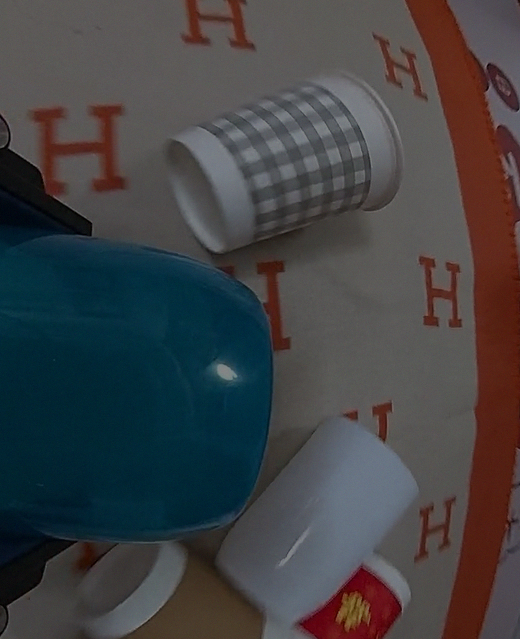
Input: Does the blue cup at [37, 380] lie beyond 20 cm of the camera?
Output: No.
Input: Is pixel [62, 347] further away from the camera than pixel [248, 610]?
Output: No.
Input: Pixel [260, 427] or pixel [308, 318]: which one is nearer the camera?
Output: Pixel [260, 427].
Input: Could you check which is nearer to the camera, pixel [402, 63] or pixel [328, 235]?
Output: Pixel [328, 235], it seems.
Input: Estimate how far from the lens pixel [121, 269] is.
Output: Maybe 9.5 cm.
